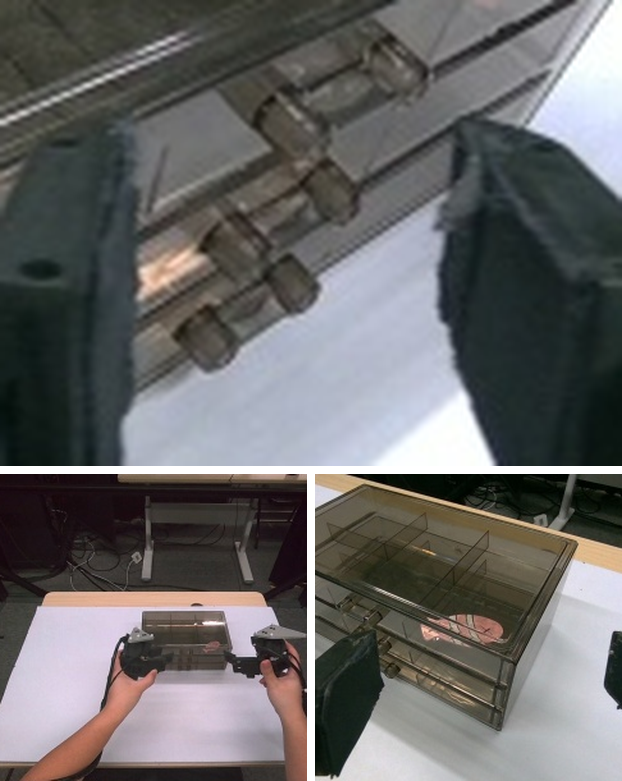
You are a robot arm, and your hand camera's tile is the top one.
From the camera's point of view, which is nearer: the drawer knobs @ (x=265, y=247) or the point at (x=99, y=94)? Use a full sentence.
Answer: Of the two, the drawer knobs @ (x=265, y=247) and the point at (x=99, y=94), the one nearest the camera is the point at (x=99, y=94).
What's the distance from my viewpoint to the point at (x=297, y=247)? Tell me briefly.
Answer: The point at (x=297, y=247) appears at a camera distance of 8.9in.
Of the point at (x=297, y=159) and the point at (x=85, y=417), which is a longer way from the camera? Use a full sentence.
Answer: Of the point at (x=297, y=159) and the point at (x=85, y=417), the camera is farther from the point at (x=297, y=159).
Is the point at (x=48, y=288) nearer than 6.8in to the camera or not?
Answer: Yes.
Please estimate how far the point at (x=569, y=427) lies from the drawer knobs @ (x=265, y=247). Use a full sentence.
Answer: distance from the point at (x=569, y=427) to the drawer knobs @ (x=265, y=247) is roughly 4.6in
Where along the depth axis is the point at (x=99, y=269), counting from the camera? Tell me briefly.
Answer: From the lens, the point at (x=99, y=269) is about 3.2in away.
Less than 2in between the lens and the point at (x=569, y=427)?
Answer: No.
